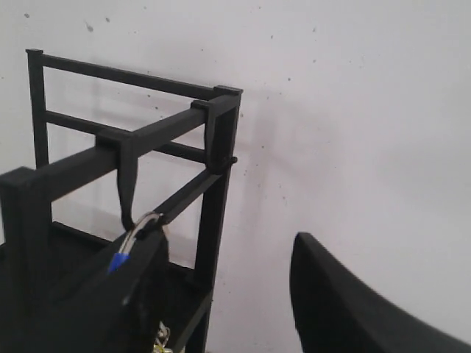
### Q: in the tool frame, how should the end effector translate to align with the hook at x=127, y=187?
1.9 inches left; 0.1 inches up

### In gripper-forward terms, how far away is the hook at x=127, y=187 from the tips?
2.1 inches

